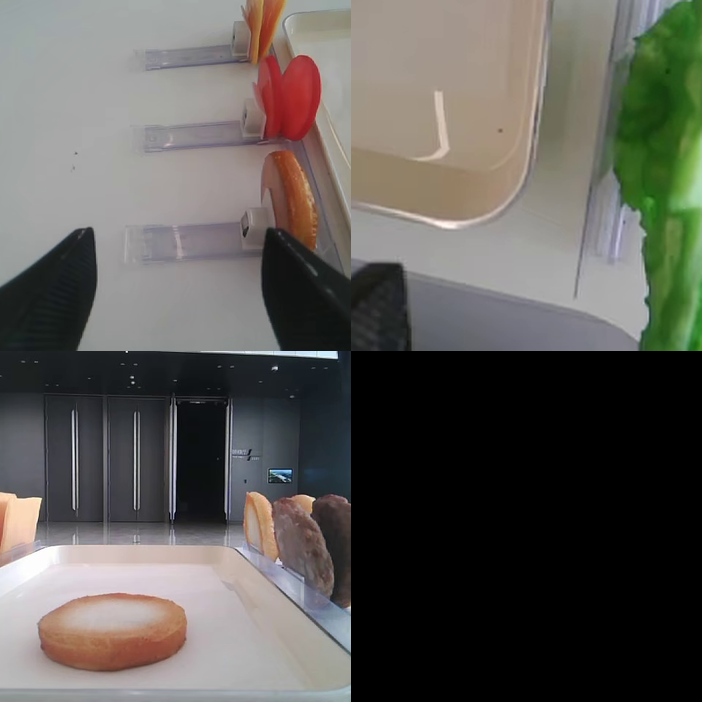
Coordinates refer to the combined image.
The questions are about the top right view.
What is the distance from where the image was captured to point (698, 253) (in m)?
0.129

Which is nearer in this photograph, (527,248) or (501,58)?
(501,58)

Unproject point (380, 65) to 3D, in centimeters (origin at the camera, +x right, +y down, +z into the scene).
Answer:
(-5.0, -3.8, 26.1)

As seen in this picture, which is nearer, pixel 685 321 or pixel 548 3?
pixel 685 321

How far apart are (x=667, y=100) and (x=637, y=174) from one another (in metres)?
0.027

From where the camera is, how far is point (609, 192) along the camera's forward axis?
256 mm

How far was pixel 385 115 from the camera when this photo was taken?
26.8 cm

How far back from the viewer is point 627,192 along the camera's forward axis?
24.2 cm

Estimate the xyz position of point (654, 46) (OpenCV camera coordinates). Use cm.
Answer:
(3.9, -4.0, 22.2)

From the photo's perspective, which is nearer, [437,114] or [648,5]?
[648,5]

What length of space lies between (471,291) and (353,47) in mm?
317

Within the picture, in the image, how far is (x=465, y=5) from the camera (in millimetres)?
245

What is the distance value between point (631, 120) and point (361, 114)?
0.326 feet

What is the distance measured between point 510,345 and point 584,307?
0.301 meters

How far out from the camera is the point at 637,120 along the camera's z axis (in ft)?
0.752

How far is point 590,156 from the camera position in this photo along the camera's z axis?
0.827 feet

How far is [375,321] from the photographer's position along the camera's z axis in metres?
0.110
